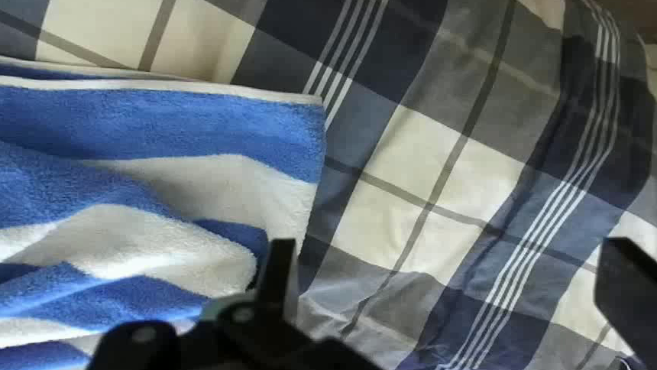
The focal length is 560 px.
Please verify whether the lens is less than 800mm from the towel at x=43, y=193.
yes
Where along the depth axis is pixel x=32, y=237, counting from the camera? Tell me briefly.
By my estimate, pixel x=32, y=237 is 460mm from the camera.
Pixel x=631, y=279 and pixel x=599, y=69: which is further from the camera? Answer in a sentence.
Of pixel x=631, y=279 and pixel x=599, y=69, the one farther from the camera is pixel x=599, y=69.
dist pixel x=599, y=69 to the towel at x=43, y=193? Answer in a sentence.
Measured point to point, pixel x=599, y=69 and the towel at x=43, y=193 are 543mm apart.
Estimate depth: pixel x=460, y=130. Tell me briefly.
Pixel x=460, y=130 sits 538mm from the camera.
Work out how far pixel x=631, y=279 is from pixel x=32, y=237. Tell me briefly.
The estimated distance from pixel x=32, y=237 to pixel x=631, y=279 is 451mm.
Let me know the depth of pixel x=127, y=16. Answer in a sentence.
Relative to the camera, pixel x=127, y=16 sits at a depth of 455mm.
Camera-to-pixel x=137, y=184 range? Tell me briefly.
The photo places pixel x=137, y=184 at a depth of 482mm.
